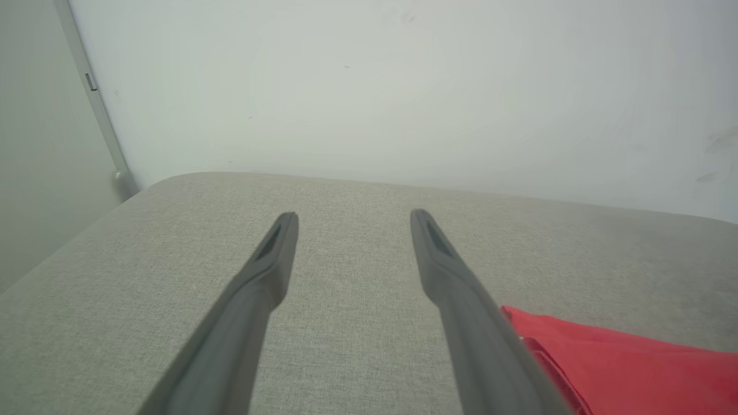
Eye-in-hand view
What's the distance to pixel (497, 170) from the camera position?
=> 657 mm
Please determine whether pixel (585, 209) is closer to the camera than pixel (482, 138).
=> yes
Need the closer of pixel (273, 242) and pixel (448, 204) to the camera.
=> pixel (273, 242)
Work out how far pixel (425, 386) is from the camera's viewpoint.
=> 203 mm
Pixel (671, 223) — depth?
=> 434 mm
